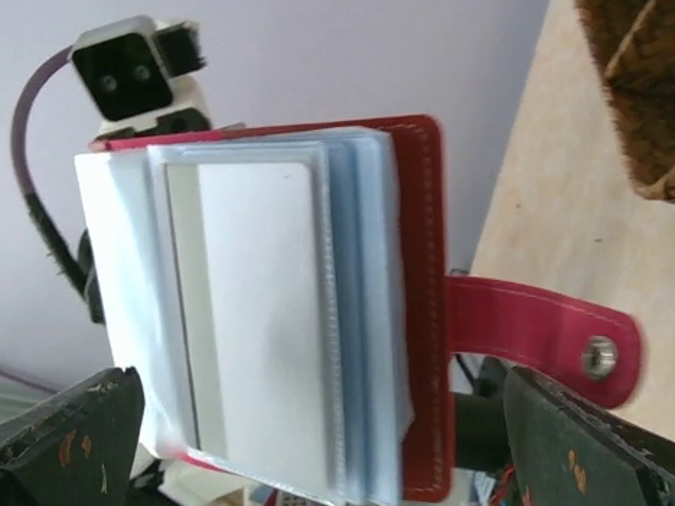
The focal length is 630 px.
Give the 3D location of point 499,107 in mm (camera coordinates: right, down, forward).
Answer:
(186, -167, 728)

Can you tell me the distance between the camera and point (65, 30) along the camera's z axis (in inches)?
27.19

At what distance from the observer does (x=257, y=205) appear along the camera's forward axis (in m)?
0.16

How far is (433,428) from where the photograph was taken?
0.536 ft

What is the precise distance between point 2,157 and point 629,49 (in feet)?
2.23

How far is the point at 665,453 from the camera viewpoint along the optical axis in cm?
9.1

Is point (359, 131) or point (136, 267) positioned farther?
point (136, 267)

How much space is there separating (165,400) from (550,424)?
0.12 metres

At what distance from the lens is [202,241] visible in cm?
16.9

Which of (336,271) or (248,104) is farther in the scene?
(248,104)

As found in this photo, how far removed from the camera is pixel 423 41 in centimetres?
70.5

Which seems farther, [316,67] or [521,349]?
[316,67]

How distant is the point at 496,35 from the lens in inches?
27.73

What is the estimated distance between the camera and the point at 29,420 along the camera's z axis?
0.10 meters

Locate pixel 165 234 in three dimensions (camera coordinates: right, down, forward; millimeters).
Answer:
(-48, -5, 175)

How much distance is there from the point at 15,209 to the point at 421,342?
725 millimetres

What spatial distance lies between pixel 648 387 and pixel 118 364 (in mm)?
309

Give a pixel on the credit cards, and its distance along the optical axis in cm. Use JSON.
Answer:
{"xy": [264, 303], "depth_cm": 16.2}
